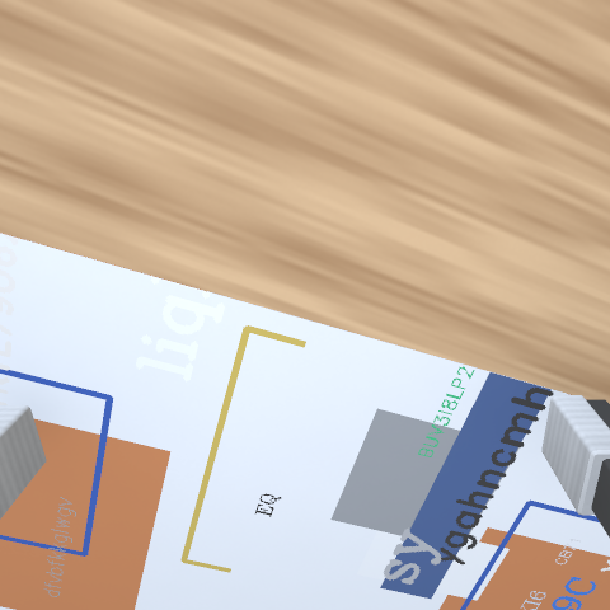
Input: how far to strafe and how far to raise or lower to aim at the spot at pixel (428,62)
a) 25 mm right, 71 mm down
b) 25 mm right, 71 mm up
c) 25 mm left, 71 mm up
d) 25 mm left, 71 mm down
Output: b
Input: Determine the axial distance between the fingertips and the spot at pixel (483,362). Answer in mm.
Output: 7 mm
Input: Find: distance between gripper tips and the spot at pixel (483,223).
a) 564 mm
b) 263 mm
c) 57 mm
d) 123 mm
Output: c
Input: How far up or down in the gripper frame must the TCP shift to be aligned with the spot at pixel (483,362), in mm?
Output: 12 mm up
Input: I need the approach-axis distance from the fingertips to the spot at pixel (428,62). Answer in mm.
Output: 6 mm
